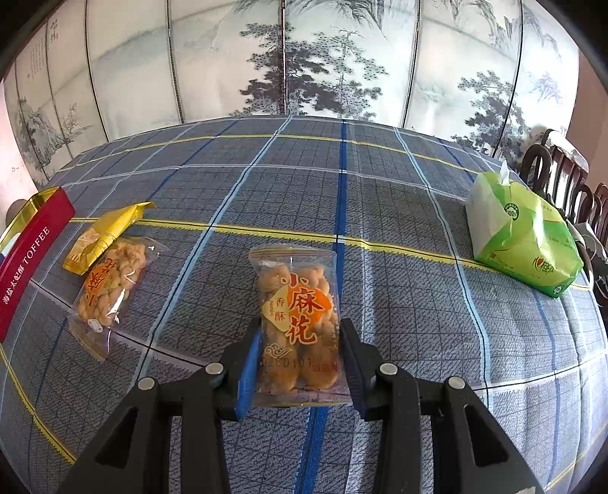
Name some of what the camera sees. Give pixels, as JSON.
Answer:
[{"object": "painted screen", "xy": [304, 57]}]

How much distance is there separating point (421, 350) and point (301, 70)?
2.960ft

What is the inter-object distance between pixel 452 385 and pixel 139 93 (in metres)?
1.292

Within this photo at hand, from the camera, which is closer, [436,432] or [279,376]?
[436,432]

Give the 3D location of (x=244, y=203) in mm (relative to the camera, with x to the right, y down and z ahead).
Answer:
(-49, -54, 203)

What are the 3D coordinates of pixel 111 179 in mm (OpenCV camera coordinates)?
(-301, -133, 266)

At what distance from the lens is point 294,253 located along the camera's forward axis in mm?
138

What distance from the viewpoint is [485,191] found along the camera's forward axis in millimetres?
154

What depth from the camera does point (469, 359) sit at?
0.106 metres

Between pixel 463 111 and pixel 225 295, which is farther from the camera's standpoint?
pixel 463 111

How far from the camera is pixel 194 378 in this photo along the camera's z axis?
2.67 inches

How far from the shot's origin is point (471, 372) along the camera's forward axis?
10.1 centimetres

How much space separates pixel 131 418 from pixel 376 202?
0.228 meters

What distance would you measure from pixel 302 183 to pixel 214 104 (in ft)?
2.854

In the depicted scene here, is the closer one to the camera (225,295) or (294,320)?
(294,320)

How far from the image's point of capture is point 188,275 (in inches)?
5.93

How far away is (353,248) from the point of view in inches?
6.56

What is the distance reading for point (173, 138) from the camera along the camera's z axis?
1.162 ft
